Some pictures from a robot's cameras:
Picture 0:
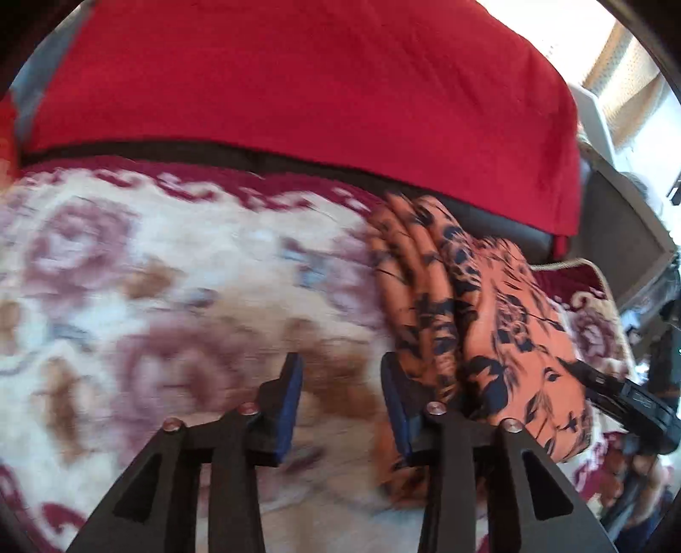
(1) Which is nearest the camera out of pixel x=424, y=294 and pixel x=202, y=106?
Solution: pixel x=424, y=294
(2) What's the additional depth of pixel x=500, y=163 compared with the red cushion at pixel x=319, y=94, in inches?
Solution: approximately 3.2 in
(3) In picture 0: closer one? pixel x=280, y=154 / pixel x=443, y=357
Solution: pixel x=443, y=357
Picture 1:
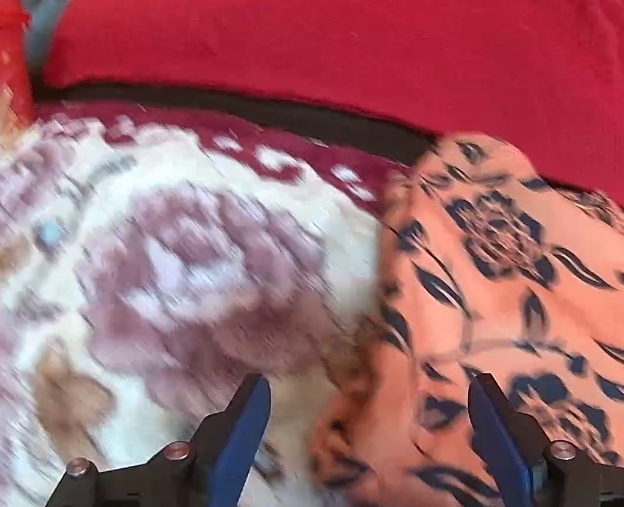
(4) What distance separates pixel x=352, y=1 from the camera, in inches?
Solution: approximately 10.9 in
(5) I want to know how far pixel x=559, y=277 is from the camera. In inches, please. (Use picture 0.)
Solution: approximately 17.9 in
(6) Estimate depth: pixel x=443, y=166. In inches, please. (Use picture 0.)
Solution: approximately 12.9 in
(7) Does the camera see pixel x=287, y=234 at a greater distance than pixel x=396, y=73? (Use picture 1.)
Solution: no
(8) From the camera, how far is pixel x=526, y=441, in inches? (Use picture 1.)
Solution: approximately 2.6 in
